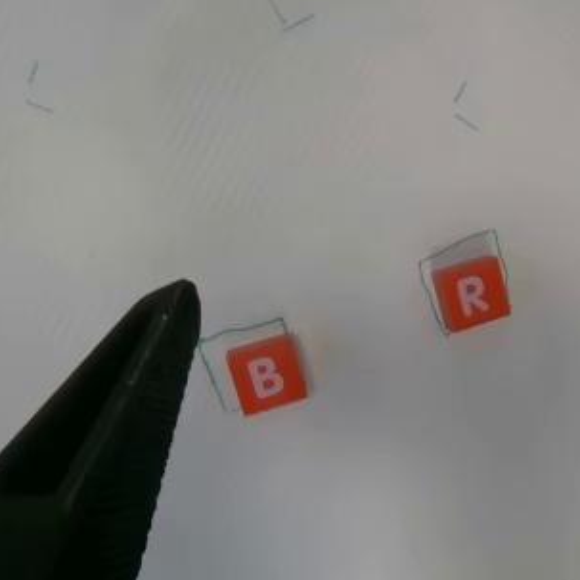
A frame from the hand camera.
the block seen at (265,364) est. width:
3.0cm.
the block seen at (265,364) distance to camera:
27.3cm.
